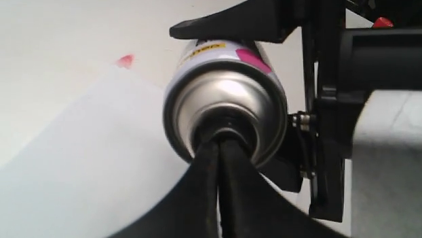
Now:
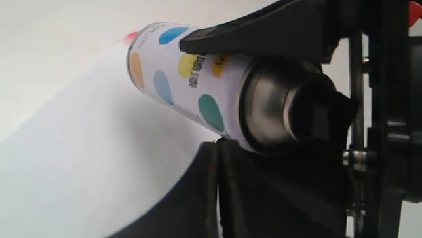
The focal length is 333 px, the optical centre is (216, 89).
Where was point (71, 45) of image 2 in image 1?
[67, 70]
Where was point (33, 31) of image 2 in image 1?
[33, 60]
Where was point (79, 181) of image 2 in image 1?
[78, 186]
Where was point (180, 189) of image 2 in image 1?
on the gripper
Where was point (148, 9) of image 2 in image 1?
[134, 37]
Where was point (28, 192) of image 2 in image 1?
[35, 196]
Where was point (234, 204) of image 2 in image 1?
on the gripper
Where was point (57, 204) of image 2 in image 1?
[60, 205]
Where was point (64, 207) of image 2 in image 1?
[67, 208]
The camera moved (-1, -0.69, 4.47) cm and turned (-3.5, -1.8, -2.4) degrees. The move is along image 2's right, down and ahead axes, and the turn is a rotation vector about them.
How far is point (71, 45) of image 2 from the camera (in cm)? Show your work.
In image 1: (67, 70)
Lens distortion: small
With the camera's turn undone = (67, 70) rotated by (3.5, 1.8, 2.4) degrees = (80, 44)
Shift in x = 80 - 71 = 9 px, too small to triangulate
Depth by eye: about 30.0 cm
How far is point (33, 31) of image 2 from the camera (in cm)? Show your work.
In image 1: (33, 60)
Lens distortion: small
With the camera's turn undone = (33, 60) rotated by (3.5, 1.8, 2.4) degrees = (47, 33)
Shift in x = 47 - 33 = 14 px
Pixels from centre = 47 - 216 = -169 px
Depth = (focal length * move right - pixels from centre * move ahead) / shift = (333 * (-1) - (-169) * 4.47) / 14 = (-333 - (-755.43)) / 14 = 422.43 / 14 = 30.2 cm
